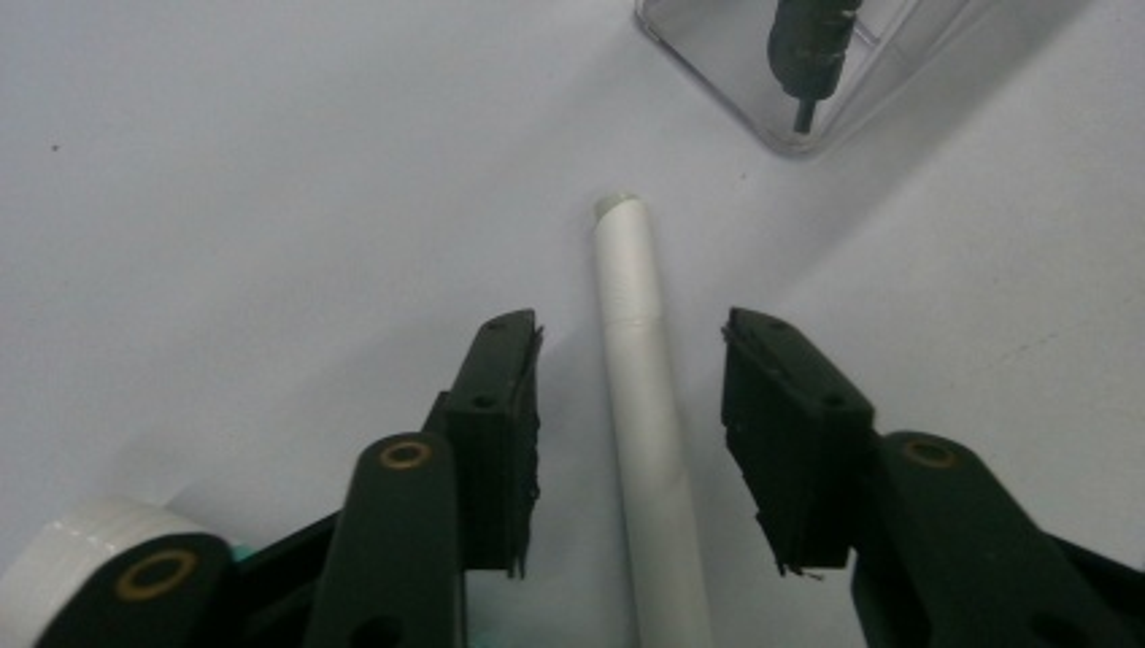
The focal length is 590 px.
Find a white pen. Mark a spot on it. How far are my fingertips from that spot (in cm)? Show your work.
Where the fingertips would meet: at (626, 357), depth ≈ 11.2 cm
White pen: at (646, 406), depth ≈ 11.4 cm
Ahead = object depth - fingertip depth = 11.4 - 11.2 = 0.2 cm
Right of the fingertips ≈ 0.4 cm
Down from the fingertips ≈ 1.0 cm
Distance = sqrt(ahead^2 + right^2 + down^2) = sqrt(0.2^2 + 0.4^2 + 1.0^2) = 1.1 cm
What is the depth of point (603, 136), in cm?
13.9
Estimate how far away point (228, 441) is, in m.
0.118
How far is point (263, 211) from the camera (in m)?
0.133
